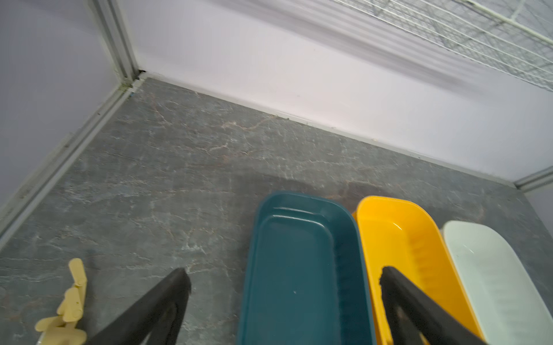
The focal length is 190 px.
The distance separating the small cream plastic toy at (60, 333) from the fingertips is 26.5 centimetres.
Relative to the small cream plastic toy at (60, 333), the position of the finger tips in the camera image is higher.
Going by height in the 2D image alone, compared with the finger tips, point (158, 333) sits lower.
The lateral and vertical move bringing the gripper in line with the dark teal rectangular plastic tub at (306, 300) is 4.1 centimetres to the right and 20.6 centimetres down.
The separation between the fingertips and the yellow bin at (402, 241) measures 39.0 centimetres.
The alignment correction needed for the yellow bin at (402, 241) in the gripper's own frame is 24.7 centimetres to the right and 20.5 centimetres down.
